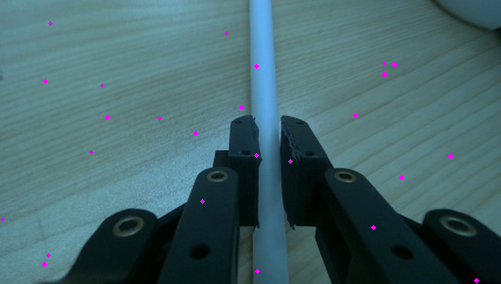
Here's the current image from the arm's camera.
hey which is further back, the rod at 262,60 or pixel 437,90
Pixel 437,90
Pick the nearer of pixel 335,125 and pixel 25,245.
Pixel 25,245
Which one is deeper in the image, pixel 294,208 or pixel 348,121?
Pixel 348,121
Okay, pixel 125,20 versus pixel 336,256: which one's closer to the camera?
Pixel 336,256
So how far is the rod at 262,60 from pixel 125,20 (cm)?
Approximately 8.1 centimeters
